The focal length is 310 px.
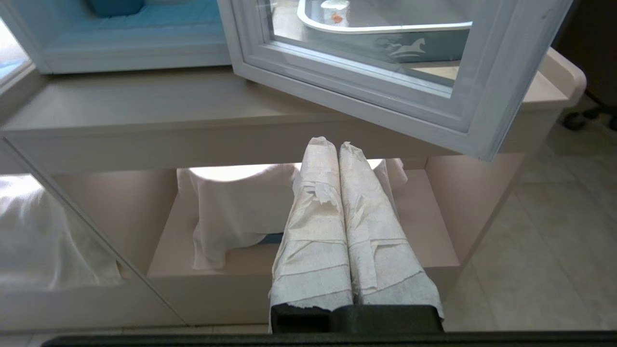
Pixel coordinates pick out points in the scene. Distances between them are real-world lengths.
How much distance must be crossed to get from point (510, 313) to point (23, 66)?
1.448 metres

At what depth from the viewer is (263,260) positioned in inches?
32.52

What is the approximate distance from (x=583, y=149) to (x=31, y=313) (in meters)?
2.340

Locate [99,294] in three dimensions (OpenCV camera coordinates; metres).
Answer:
(-0.591, 0.340, 0.882)

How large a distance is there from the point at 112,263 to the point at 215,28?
66.9 centimetres

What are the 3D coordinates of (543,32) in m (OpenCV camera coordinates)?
(0.172, -0.104, 0.230)

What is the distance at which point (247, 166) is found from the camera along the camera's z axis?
72.0cm

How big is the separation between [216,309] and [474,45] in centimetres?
97.5

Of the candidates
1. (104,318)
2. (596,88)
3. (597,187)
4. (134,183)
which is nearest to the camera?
(134,183)

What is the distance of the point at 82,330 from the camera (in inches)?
41.56

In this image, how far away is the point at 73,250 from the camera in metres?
0.791

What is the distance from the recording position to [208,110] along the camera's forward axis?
457 mm

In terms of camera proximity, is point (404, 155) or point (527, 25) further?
point (404, 155)

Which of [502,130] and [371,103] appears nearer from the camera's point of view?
[502,130]

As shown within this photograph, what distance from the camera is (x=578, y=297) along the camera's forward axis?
1.100m

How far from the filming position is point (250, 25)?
1.353 ft

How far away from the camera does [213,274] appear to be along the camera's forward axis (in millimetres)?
813

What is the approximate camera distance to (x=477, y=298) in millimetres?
1111

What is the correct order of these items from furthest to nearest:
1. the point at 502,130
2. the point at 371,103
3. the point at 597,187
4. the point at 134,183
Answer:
the point at 597,187 → the point at 134,183 → the point at 371,103 → the point at 502,130

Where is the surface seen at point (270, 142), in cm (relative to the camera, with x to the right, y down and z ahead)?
(-5.9, -4.7, 47.7)

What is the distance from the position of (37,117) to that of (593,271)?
167.4 cm

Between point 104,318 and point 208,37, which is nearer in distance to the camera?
point 208,37

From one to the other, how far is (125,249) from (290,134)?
54.8 cm
